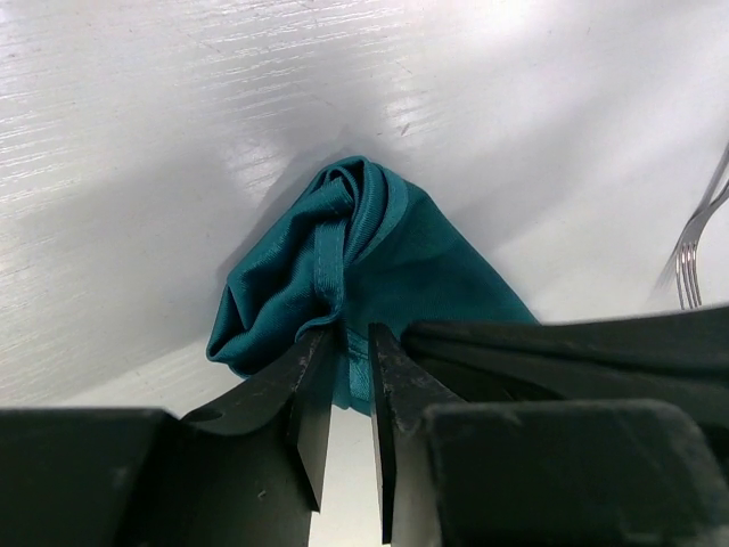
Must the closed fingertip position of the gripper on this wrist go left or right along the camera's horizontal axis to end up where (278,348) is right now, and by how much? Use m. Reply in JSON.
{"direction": "left", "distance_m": 0.022}

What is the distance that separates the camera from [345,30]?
125 millimetres

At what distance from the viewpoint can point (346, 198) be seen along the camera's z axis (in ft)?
0.448

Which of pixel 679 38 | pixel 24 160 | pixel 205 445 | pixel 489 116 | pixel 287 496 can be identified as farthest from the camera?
pixel 679 38

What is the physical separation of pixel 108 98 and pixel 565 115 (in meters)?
0.166

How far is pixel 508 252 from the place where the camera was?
209 millimetres

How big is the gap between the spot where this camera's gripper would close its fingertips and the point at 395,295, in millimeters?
30

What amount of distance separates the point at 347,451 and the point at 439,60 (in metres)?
0.179

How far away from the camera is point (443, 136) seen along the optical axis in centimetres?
15.9

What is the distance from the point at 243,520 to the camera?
5.5cm

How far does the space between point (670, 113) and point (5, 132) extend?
0.266m

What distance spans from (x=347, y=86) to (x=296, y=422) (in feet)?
0.330

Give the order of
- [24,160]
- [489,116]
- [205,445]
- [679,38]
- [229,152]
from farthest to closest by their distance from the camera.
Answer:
[679,38]
[489,116]
[229,152]
[24,160]
[205,445]

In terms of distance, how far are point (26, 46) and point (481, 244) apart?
0.536ft

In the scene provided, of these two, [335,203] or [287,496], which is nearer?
[287,496]

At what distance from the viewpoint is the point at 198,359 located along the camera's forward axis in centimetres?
15.3

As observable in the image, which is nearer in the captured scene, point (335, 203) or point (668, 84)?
point (335, 203)

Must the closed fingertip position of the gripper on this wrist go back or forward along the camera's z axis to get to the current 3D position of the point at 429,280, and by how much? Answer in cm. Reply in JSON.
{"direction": "forward", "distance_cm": 2.8}

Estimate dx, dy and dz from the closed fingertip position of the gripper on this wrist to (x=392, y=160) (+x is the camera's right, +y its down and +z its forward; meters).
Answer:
(0.014, -0.057, 0.003)

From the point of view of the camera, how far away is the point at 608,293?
28.0 centimetres

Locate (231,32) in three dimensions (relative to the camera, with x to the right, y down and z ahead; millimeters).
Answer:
(-34, -62, 111)

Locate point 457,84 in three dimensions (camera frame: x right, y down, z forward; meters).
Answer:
(0.031, -0.066, 0.151)

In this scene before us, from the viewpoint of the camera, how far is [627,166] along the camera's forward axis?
223mm

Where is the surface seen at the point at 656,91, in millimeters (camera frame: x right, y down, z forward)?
(135, -88, 206)

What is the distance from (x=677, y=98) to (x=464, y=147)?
132mm

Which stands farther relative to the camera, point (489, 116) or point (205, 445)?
point (489, 116)

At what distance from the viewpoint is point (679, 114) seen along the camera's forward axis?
22.3cm
